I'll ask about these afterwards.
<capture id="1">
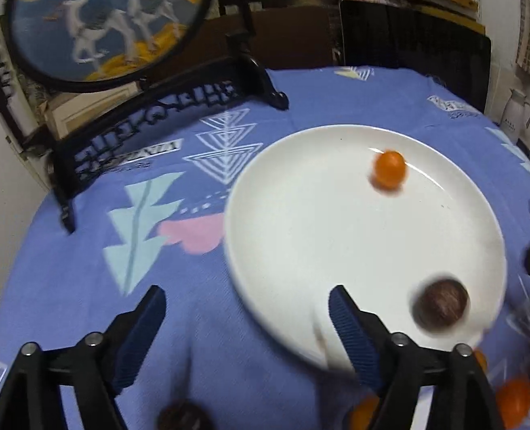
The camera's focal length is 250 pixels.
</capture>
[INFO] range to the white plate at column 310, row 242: 203 mm
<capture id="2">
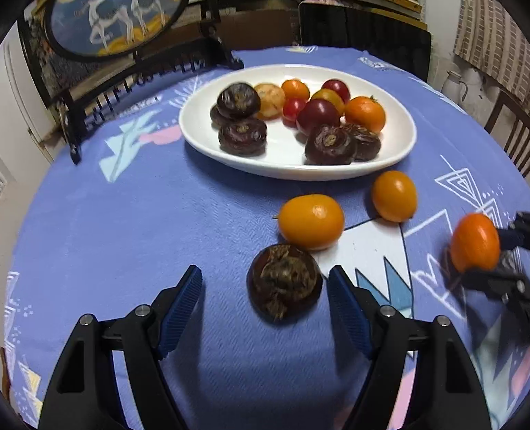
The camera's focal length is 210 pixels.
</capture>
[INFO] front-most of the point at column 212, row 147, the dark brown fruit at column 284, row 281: the dark brown fruit at column 284, row 281
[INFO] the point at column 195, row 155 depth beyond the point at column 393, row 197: 77 mm
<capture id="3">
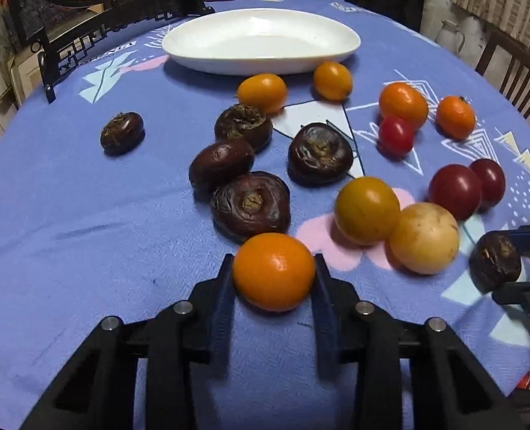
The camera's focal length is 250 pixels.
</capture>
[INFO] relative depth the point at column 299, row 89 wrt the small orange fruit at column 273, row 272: 121 mm
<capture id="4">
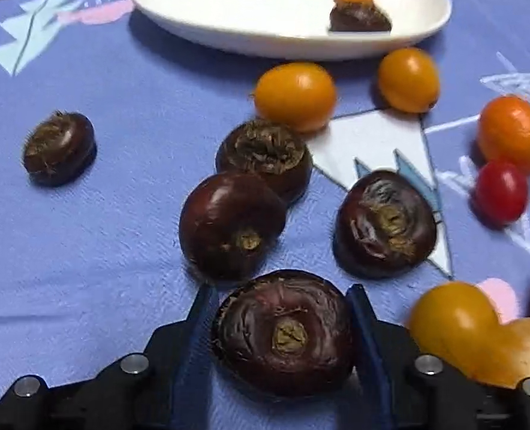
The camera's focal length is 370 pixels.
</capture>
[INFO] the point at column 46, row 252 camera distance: 148 mm
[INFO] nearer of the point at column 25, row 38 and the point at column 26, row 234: the point at column 26, row 234
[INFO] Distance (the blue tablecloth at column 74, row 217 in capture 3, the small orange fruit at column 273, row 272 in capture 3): 156 mm
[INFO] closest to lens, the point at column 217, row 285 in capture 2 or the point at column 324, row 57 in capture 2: the point at column 217, row 285 in capture 2
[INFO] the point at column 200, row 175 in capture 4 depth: 171 mm
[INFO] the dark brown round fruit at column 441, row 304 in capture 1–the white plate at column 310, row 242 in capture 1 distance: 117 mm
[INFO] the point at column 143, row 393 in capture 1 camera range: 133 mm
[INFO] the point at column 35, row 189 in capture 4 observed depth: 166 mm
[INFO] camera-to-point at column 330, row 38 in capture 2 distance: 1614 mm
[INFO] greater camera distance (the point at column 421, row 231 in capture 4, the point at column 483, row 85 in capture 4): the point at column 483, row 85 in capture 4
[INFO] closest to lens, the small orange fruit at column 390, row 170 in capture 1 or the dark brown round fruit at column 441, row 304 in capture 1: the dark brown round fruit
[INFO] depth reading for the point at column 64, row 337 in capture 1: 161 mm
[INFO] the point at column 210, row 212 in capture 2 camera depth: 158 mm
